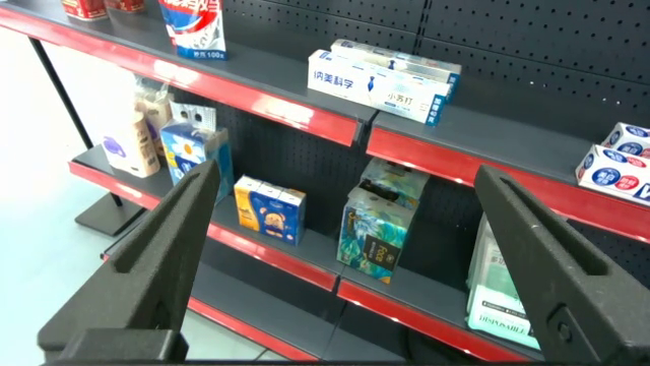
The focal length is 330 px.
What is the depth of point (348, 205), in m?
0.66
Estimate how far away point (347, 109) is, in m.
0.52
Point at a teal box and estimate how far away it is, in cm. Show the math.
Position in the image: (376, 225)
Endpoints: (342, 223), (402, 247)
Apparent size = sqrt((402 - 342)**2 + (247 - 223)**2) = 65 px
Actual size ~ 13.1 cm
Distance = focal length * actual size / apparent size = 330 * 13.1 / 65 = 66.5 cm
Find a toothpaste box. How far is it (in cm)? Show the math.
Position in the image: (612, 172)
Endpoints: (610, 195), (622, 153)
Apparent size = sqrt((622 - 610)**2 + (195 - 153)**2) = 44 px
Actual size ~ 5.3 cm
Distance = focal length * actual size / apparent size = 330 * 5.3 / 44 = 39.8 cm
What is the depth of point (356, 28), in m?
0.71
